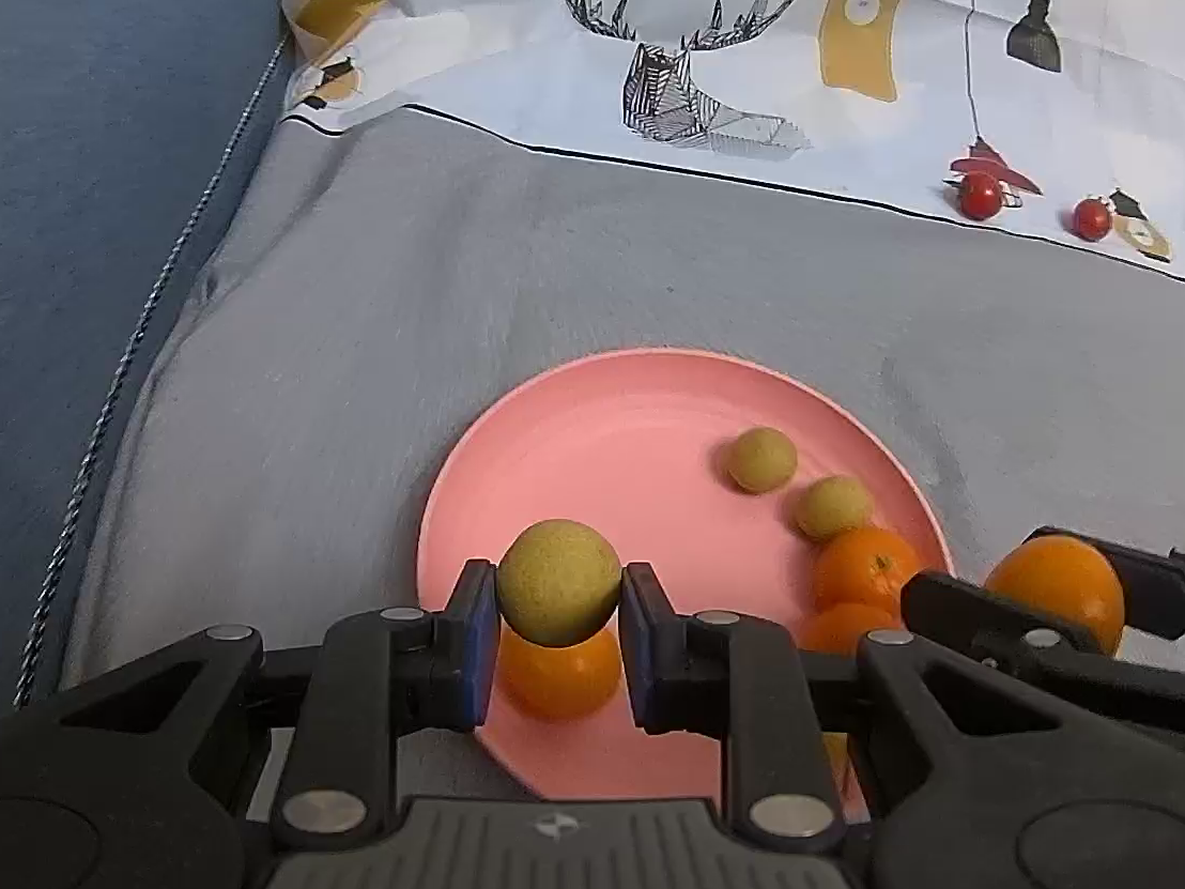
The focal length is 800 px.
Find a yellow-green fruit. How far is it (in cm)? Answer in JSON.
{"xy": [557, 578], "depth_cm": 14.0}
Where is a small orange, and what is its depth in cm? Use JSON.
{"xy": [1056, 572], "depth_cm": 15.0}
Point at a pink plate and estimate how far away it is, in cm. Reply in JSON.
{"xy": [611, 442], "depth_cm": 31.8}
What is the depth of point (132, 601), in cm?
23.1
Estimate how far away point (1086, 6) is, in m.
0.52
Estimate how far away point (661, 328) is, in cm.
37.6
